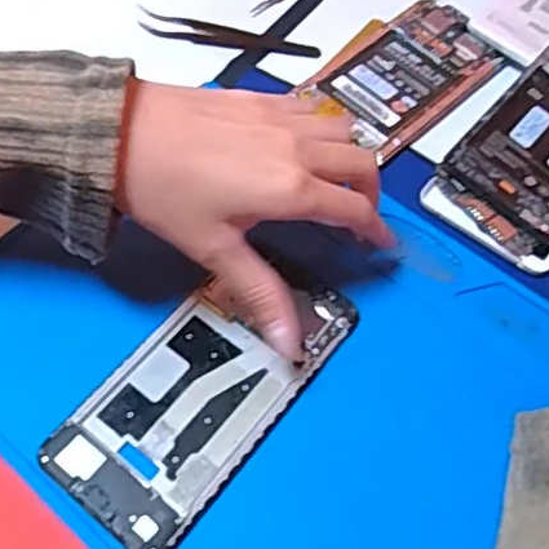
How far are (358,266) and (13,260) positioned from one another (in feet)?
0.576

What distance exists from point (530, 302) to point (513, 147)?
0.093 m

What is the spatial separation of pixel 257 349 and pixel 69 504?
0.107 metres

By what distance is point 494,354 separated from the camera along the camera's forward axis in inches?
14.65

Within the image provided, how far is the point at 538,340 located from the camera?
0.378 meters

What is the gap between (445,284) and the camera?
39.0 centimetres

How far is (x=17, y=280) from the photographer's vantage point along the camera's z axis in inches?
14.75

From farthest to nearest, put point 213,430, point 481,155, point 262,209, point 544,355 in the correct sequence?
point 481,155 → point 544,355 → point 213,430 → point 262,209

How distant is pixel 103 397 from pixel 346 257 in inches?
5.51

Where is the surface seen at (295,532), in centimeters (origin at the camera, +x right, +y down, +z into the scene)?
(0.8, 10.8, 32.8)

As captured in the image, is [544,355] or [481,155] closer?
[544,355]

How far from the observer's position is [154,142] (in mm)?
288

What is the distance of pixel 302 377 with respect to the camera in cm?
35.2

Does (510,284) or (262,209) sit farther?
(510,284)

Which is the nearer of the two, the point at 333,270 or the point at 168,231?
the point at 168,231

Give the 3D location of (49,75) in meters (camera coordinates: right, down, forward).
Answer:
(-0.085, -0.076, 0.279)

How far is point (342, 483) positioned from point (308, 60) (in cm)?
26.5

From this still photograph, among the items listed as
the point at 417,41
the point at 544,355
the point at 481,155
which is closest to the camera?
the point at 544,355

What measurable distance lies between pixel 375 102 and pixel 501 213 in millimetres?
99

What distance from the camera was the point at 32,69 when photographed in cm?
28.0

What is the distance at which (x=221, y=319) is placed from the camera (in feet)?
1.201

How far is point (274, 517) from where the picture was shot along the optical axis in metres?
0.330

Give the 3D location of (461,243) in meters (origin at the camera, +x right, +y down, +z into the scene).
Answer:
(0.098, -0.017, 0.404)
